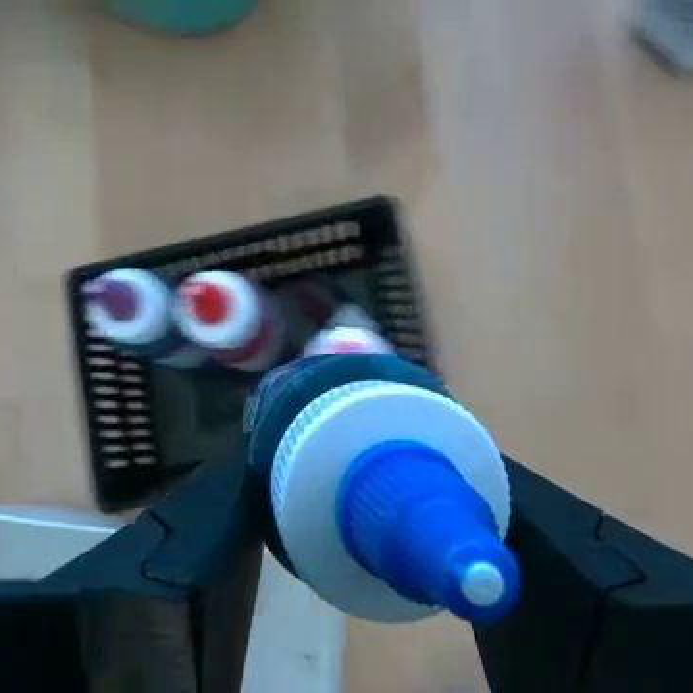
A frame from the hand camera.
Operator: Is the small bottle near (x=128, y=297)'s width under 5.7 centimeters?
(A) Yes
(B) No
Robot: (A)
Operator: Is the small bottle near (x=128, y=297) or the black basket the nearer one?
(A) the small bottle
(B) the black basket
Robot: (A)
